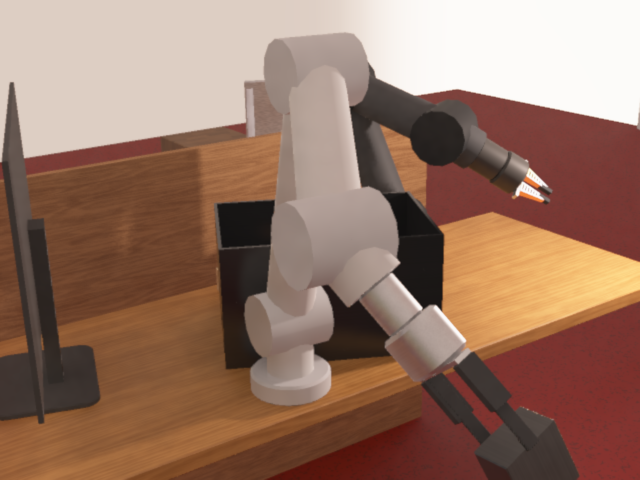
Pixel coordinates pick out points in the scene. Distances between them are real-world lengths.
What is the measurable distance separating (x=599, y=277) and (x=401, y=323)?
1.053 meters

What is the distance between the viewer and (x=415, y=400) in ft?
9.159

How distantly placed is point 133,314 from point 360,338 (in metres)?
0.485

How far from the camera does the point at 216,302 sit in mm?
1847

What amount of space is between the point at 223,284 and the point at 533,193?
2.204ft

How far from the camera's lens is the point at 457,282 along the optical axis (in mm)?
1921

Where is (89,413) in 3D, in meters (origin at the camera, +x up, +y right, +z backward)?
(-0.273, -0.363, -1.445)

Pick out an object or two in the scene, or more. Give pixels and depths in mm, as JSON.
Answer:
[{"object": "block", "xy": [524, 463], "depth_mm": 967}]

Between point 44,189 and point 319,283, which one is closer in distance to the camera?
point 319,283

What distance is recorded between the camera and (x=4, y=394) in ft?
4.881

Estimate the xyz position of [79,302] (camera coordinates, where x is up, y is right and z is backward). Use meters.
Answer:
(-0.141, -0.542, -2.066)

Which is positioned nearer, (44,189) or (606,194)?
(44,189)

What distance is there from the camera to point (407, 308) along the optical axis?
1.007 meters

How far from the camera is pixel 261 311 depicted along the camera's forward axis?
142.2 cm

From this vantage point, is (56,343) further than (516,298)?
No

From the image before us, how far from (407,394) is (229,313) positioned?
1.337m

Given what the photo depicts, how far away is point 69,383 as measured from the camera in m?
1.518

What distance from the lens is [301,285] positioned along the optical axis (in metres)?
1.010
